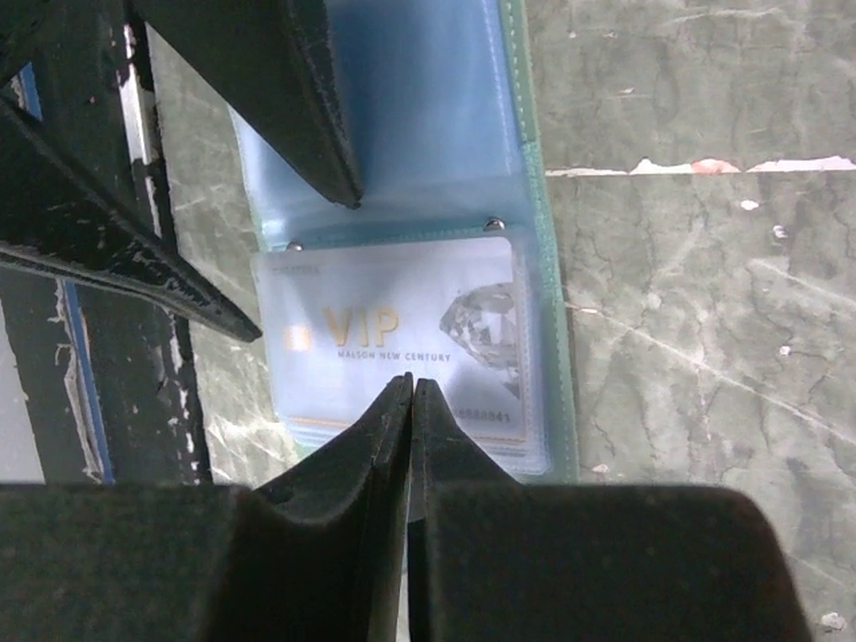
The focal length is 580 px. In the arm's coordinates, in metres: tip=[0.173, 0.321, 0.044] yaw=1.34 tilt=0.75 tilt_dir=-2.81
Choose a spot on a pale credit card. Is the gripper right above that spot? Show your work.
Pale credit card: at (379, 310)
Spot straight below the gripper: (444, 368)
Gap right in the picture ≈ -0.022 m
Gap up in the picture ≈ 0.014 m
Picture right, in the arm's axes = (cos(yaw), sin(yaw)) = (cos(1.34), sin(1.34)) = (0.229, 0.973)
Picture up, in the arm's axes = (-sin(yaw), cos(yaw)) = (-0.973, 0.229)
Move = gap right * picture right + gap up * picture up = -0.022 * (0.229, 0.973) + 0.014 * (-0.973, 0.229) = (-0.019, -0.018) m
New position = tip + move = (0.173, 0.321) + (-0.019, -0.018) = (0.154, 0.303) m
Length of the move = sqrt((-0.019)^2 + (-0.018)^2) = 0.026 m
Lined up (within 0.02 m)? 0.026 >= 0.02, so no
